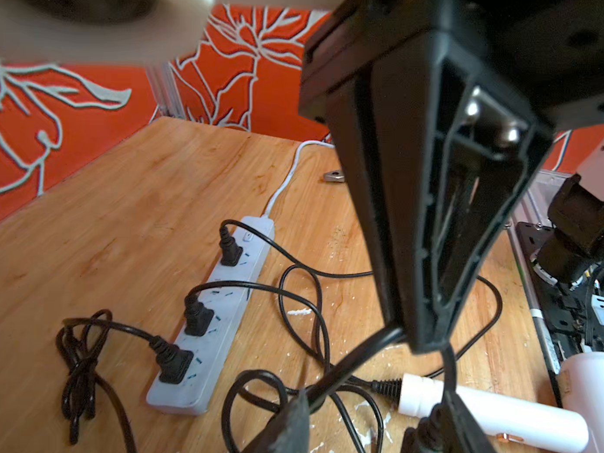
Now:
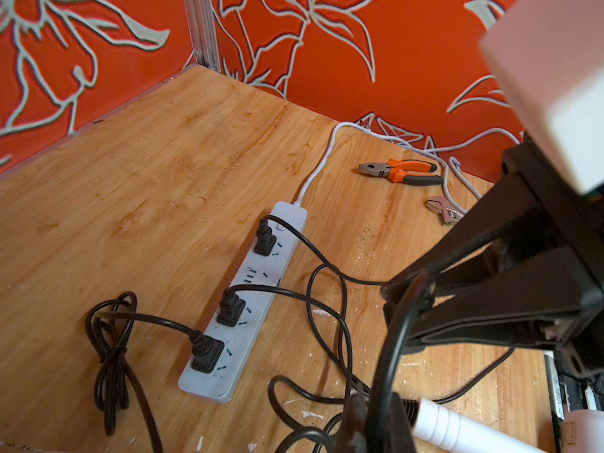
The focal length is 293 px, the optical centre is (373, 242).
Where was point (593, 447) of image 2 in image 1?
[587, 388]
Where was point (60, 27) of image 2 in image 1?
[21, 97]
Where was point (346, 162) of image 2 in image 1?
[312, 175]
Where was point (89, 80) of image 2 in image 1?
[54, 143]
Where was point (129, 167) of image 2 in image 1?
[97, 213]
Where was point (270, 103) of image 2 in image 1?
[234, 136]
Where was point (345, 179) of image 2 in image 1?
[312, 190]
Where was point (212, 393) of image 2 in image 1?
[183, 403]
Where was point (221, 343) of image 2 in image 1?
[190, 352]
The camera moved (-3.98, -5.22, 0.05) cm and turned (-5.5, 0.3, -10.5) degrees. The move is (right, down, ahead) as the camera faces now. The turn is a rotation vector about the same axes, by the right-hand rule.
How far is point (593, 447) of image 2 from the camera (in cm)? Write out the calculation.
Match in image 1: (587, 388)
Lens distortion: small, but non-square pixels can throw off triangulation
Depth: about 28.3 cm
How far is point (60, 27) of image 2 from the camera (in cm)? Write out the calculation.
Match in image 1: (21, 97)
Lens distortion: small, but non-square pixels can throw off triangulation
Depth: about 38.2 cm
